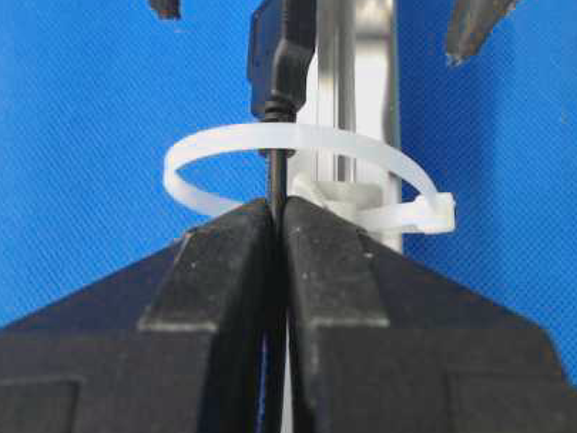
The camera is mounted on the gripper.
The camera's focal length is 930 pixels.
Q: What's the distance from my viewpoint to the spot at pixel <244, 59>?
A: It's about 0.251 m away.
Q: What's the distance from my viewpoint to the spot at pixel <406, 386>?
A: It's about 0.075 m away.
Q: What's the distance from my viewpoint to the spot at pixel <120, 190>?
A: It's about 0.238 m away.
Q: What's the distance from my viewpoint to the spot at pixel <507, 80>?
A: It's about 0.247 m away.
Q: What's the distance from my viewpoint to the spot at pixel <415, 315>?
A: It's about 0.091 m away.
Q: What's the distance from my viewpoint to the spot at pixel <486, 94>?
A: It's about 0.246 m away.
